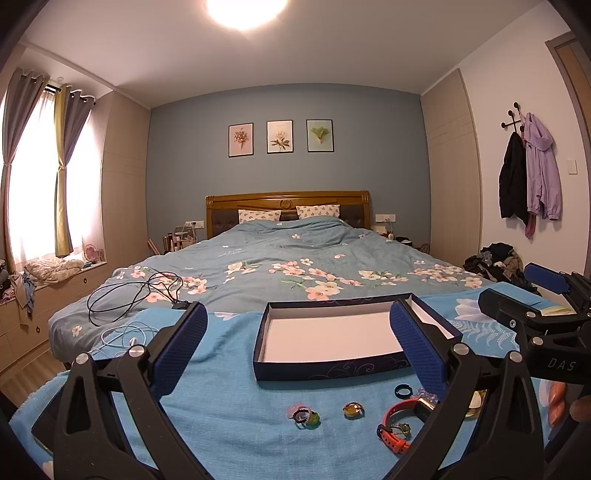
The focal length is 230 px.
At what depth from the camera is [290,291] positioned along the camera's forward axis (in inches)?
26.37

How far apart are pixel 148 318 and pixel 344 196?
7.439 feet

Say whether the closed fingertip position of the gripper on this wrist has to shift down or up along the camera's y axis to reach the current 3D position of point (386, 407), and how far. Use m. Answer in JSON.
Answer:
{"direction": "down", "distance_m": 0.152}

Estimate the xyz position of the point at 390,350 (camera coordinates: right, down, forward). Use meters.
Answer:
(0.139, 0.169, 0.291)

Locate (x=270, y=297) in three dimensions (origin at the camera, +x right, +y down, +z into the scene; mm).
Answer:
(-80, 171, 635)

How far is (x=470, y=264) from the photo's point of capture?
146.1cm

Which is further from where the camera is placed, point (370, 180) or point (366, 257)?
point (370, 180)

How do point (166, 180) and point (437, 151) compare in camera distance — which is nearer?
point (437, 151)

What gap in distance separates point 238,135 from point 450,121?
2.401m

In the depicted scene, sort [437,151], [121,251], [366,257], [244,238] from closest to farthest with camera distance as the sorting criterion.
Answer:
[366,257] → [244,238] → [121,251] → [437,151]

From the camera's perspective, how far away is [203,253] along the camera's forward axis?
4.388 ft

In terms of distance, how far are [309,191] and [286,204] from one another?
28.5 centimetres

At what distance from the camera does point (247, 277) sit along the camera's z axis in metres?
0.782

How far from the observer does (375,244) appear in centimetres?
155.8

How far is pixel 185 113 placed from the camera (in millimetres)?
2328

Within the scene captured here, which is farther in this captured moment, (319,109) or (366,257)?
(319,109)

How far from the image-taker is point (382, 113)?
7.658ft

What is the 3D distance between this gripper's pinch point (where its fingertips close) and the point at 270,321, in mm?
306

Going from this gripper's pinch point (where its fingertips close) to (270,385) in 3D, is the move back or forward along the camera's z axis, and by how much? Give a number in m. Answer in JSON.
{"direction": "forward", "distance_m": 0.106}

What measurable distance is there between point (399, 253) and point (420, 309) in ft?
3.058

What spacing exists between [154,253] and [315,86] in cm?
287.6

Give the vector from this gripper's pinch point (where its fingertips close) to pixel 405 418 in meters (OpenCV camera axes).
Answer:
(0.113, 0.154, 0.031)

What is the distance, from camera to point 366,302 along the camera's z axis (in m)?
0.426

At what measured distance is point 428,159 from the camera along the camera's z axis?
240.2 cm

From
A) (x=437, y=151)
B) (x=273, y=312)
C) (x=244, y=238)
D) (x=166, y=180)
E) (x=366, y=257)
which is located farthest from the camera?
(x=166, y=180)

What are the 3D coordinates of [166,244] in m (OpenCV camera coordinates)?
(-1.484, 0.073, 2.261)

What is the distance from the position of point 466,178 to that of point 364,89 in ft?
5.248
